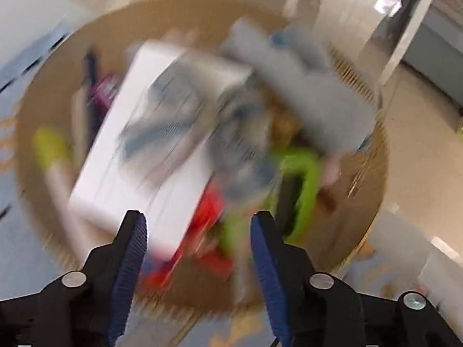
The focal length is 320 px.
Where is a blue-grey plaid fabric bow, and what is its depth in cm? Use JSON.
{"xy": [157, 143], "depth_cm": 15.9}
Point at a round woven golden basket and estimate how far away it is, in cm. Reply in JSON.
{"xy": [339, 228], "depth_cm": 19.3}
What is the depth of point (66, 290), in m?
0.070
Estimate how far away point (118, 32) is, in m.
0.264
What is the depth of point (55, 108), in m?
0.226
